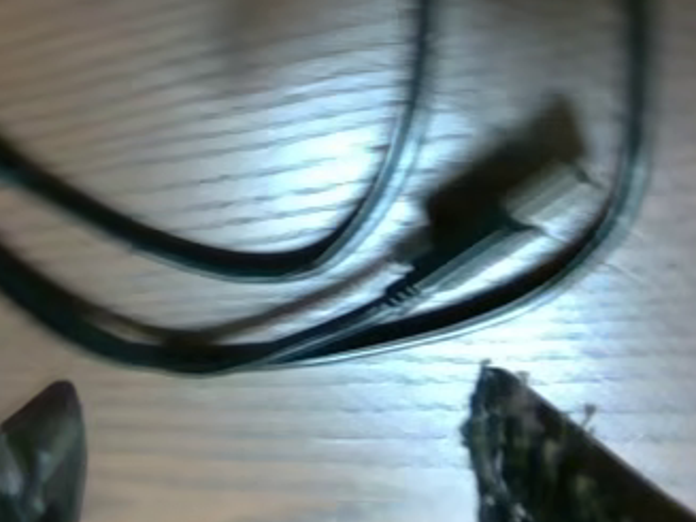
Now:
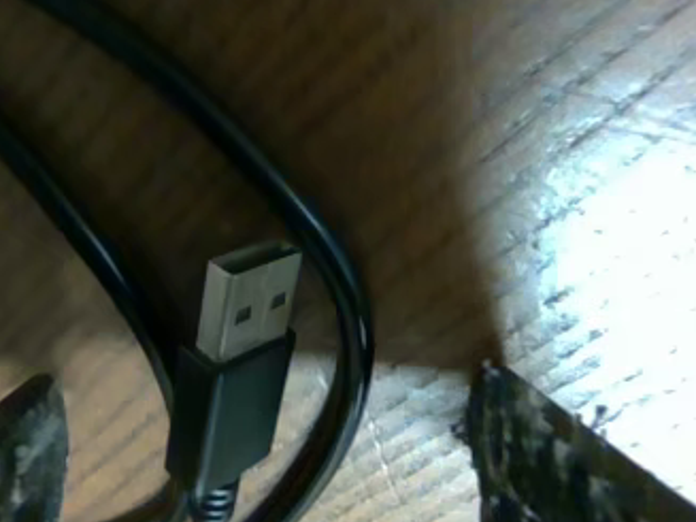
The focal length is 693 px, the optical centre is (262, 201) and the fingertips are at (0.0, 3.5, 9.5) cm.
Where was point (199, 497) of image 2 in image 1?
[411, 288]
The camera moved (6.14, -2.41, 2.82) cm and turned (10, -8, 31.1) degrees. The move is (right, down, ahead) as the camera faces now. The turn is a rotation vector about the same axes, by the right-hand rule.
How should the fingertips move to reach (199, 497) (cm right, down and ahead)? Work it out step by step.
In image 1: (411, 288)
Lens distortion: small
Corrected for the turn = (411, 288) rotated by (-10, 8, -31.1) degrees = (576, 291)
Parallax in x = 576 − 199 = 377 px
Pixels from centre = 576 − 262 = 314 px
Depth = (focal length × move right − pixels from centre × move ahead) / parallax = (693 × 6.14 − 314 × 2.82) / 377 = (4255.02 − 885.48) / 377 = 3369.54 / 377 = 8.9 cm
Right of the camera = (x − centre x) × depth / focal length = (199 − 262) × 8.9 / 693 = -0.8 cm
Down from the camera = (y − centre y) × depth / focal length = (497 − 201) × 8.9 / 693 = 3.8 cm
From the fingertips = (right, down, depth) − fingertips = (-0.8, 3.8, 8.9) − (0.0, 3.5, 9.5) = (-0.8, 0.3, -0.6) cm
Between the fingers? yes
